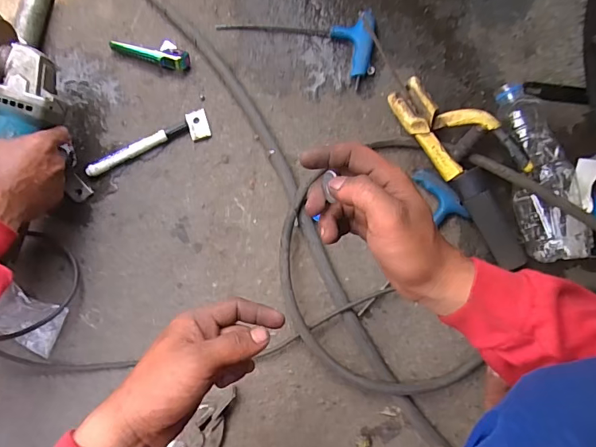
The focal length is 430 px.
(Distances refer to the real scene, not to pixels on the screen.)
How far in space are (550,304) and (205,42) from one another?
48.1cm

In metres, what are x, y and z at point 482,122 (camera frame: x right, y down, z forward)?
(0.201, -0.110, 0.464)

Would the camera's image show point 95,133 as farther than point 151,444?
Yes

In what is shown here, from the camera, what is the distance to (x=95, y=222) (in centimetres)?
55.0

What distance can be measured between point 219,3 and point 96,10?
163mm

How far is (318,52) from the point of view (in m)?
0.54

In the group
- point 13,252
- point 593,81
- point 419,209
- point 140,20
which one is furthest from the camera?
point 140,20

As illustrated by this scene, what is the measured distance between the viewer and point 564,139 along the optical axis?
520mm

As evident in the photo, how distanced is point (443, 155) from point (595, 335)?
0.26 metres

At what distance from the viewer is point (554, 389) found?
0.17 meters

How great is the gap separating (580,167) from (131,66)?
0.56 metres

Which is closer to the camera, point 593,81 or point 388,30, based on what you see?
point 593,81

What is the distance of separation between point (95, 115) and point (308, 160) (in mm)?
369

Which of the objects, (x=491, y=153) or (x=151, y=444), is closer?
(x=151, y=444)

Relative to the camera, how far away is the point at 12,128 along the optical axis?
452 millimetres

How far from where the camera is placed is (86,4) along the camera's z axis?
0.56 meters

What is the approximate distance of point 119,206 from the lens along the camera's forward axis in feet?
1.80

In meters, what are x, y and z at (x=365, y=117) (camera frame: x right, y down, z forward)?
(0.085, -0.133, 0.534)

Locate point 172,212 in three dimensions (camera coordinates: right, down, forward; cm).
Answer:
(-16.1, -1.4, 54.5)

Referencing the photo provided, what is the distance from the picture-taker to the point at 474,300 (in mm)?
281

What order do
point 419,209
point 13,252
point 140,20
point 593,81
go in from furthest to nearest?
point 140,20, point 13,252, point 593,81, point 419,209

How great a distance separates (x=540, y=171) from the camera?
49.2cm

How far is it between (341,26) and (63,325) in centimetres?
51.1
